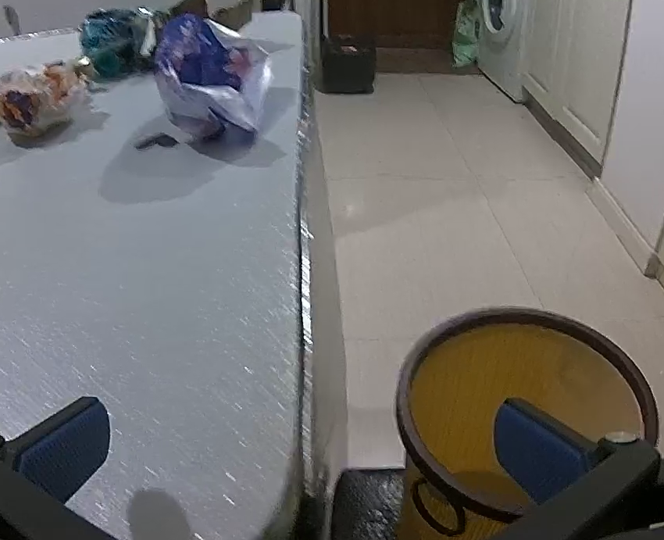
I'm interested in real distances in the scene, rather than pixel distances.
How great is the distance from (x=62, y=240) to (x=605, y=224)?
1.790 m

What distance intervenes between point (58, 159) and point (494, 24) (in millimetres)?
2790

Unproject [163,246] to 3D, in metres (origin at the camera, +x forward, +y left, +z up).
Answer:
(0.255, 0.076, 0.010)

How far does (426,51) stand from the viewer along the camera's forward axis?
319.7 cm

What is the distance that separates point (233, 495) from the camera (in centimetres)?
15.0

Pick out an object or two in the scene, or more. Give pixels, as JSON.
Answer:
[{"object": "blue bag", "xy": [208, 80]}]

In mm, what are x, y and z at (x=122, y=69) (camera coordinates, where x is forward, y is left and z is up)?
(485, 189, 182)

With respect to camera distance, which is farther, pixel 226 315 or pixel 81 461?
pixel 226 315

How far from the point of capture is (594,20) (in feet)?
5.763

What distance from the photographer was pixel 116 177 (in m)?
0.316

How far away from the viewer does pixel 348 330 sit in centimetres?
133.7

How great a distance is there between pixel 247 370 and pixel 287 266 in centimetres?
6.3

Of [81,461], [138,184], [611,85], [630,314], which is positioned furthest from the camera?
[611,85]

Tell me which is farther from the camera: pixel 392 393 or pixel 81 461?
pixel 392 393

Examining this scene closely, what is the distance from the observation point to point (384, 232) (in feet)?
5.505

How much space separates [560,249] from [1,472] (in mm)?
1694

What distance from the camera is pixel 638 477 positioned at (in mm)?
80

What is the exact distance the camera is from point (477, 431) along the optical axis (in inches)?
26.18
